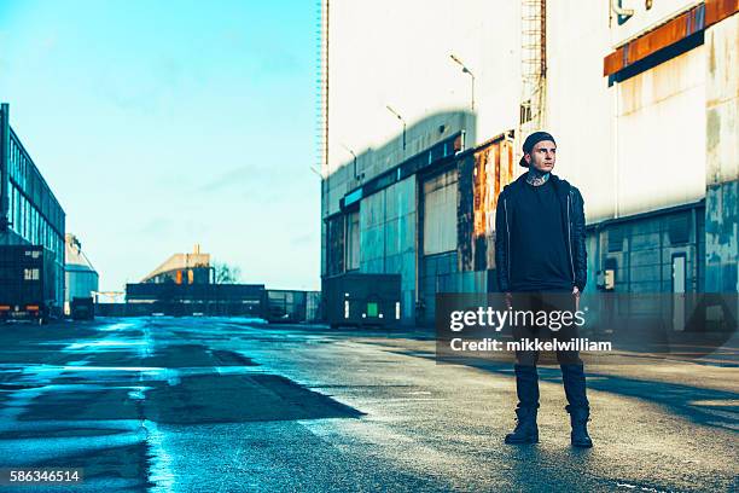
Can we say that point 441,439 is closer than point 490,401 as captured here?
Yes

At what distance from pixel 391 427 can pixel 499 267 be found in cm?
154

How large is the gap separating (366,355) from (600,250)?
23114 mm

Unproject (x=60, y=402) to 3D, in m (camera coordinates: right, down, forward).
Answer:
(-2.76, 1.40, 9.68)

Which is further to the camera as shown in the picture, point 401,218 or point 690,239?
point 401,218

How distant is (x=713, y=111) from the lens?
32.6m

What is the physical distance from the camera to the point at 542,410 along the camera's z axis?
8898 mm

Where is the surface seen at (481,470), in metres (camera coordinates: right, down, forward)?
(0.58, 1.17, 5.64)

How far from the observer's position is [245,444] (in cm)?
672

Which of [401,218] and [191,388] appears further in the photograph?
[401,218]

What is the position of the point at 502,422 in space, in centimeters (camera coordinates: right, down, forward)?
(99, 130, 800)

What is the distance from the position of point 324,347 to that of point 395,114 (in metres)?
44.3

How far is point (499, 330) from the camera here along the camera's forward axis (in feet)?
139

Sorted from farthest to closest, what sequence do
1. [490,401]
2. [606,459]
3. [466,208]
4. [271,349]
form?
[466,208] → [271,349] → [490,401] → [606,459]

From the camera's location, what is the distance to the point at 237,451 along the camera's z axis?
20.9 feet

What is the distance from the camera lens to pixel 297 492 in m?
5.00

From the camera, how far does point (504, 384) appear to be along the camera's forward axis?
11859 mm

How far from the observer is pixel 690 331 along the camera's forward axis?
115 ft

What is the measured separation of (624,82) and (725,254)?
908cm

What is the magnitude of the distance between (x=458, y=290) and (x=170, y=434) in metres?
48.5

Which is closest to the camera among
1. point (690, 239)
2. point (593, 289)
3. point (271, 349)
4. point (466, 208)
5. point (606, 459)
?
point (606, 459)

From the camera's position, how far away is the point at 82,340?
30047 millimetres

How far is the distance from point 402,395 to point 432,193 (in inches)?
2068
